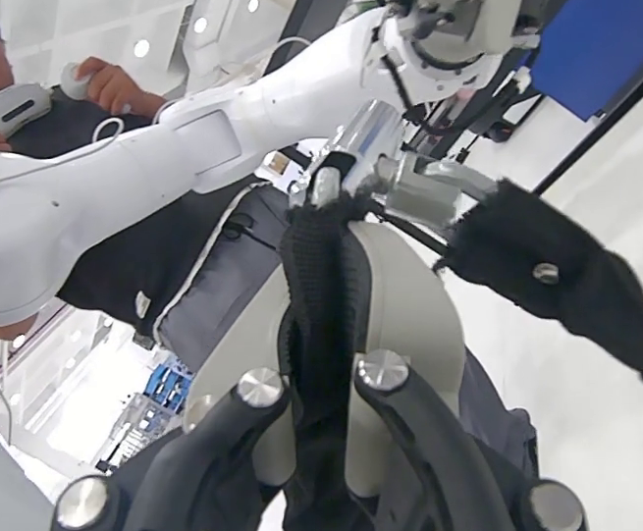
The distance from the camera to point column 88, row 370 is 4505 millimetres.
Looking through the camera, point column 510, row 508 is about 69 millimetres away.
Along the camera's viewing axis, point column 42, row 372 is 4499 millimetres out.
Between point column 301, row 295 and point column 36, row 203, the object deeper in the scene is point column 36, row 203.
As far as I can tell, point column 497, row 506 is 64 millimetres from the camera.
Going straight from point column 36, row 203 to point column 599, row 44 covers 1948 millimetres.
Straight-line distance, point column 301, row 295 to point column 88, row 370: 5014 millimetres.
